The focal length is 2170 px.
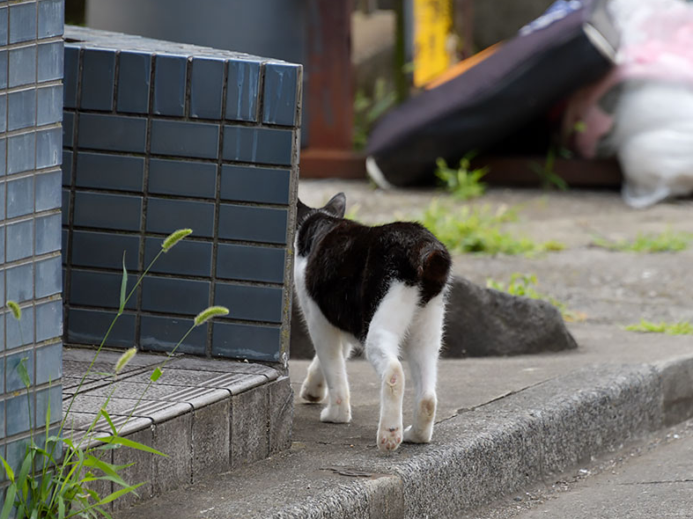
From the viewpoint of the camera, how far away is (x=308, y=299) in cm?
585

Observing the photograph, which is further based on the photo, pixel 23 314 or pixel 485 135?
pixel 485 135

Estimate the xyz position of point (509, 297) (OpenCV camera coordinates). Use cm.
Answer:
(61, 14, 814)

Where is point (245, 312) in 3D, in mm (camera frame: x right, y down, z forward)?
(-249, 131, 5342)

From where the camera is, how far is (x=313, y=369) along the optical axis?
6384 mm

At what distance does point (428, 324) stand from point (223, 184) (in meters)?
0.64

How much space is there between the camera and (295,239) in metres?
6.26

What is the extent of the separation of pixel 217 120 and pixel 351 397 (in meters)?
1.51

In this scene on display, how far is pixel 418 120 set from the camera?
1538 centimetres

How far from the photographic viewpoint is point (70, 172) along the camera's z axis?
5.53 metres

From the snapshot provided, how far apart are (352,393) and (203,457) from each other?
1856 millimetres

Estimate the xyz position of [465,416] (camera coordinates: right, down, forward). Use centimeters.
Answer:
(33, 44, 603)

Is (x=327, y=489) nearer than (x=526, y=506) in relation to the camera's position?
Yes

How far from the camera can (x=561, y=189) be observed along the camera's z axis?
16050mm

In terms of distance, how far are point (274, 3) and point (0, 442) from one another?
1115cm

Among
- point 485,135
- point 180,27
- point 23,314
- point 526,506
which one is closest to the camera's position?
point 23,314

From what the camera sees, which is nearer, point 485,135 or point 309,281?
point 309,281

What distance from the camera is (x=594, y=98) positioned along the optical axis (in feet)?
50.7

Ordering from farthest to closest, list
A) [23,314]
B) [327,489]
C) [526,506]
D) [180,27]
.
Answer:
[180,27], [526,506], [327,489], [23,314]

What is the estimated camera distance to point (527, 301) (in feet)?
26.7

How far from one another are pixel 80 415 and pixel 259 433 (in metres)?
0.72

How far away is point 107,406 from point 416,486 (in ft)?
2.65

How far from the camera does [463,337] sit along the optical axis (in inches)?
321
